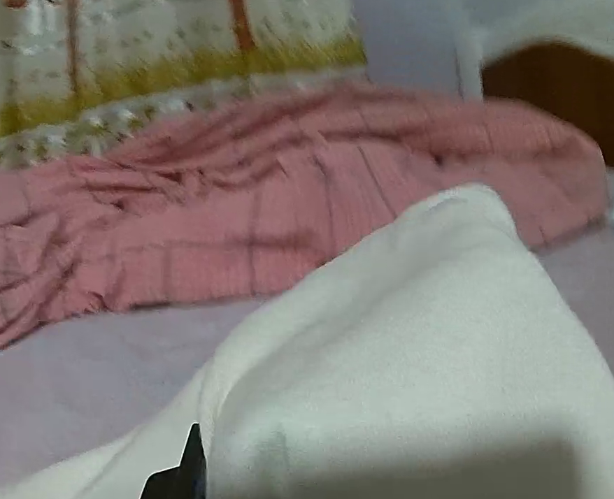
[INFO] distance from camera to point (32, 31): 91.2 centimeters.
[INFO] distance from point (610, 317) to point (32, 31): 138.7 centimeters.
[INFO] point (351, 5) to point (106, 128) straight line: 74.4 centimeters.
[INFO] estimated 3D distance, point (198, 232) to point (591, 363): 51.1 centimeters.
